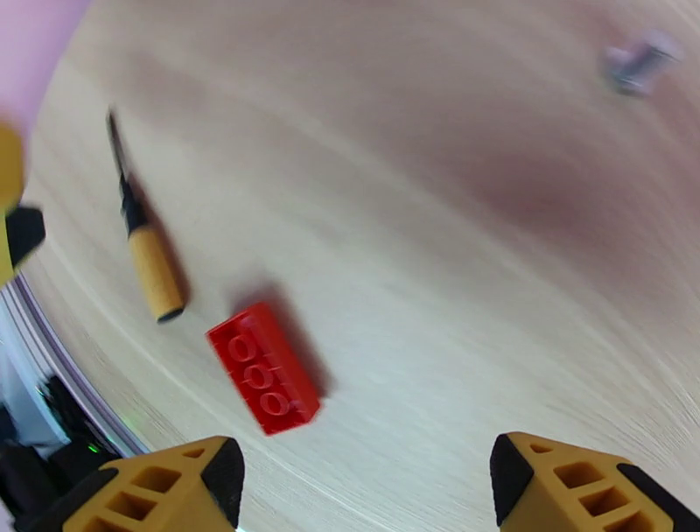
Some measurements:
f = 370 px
Q1. If the metal bolt seen at [633, 69] tows the red lego seen at [248, 342] behind it, which way is the pair heading in the image, right or left?
A: left
B: right
A1. B: right

Q2. Which direction, left or right, is a sideways-moving arm going if it passes over the metal bolt seen at [633, 69] before the red lego seen at [248, 342]?
A: left
B: right
A2. A: left

